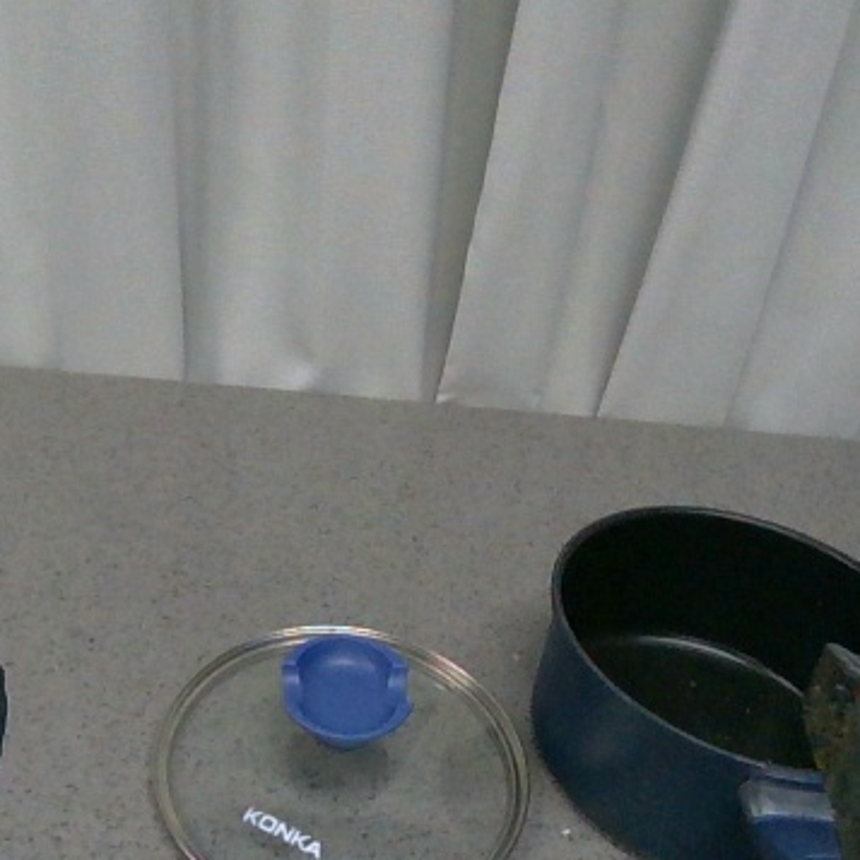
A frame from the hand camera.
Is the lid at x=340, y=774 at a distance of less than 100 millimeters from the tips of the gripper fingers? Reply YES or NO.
NO.

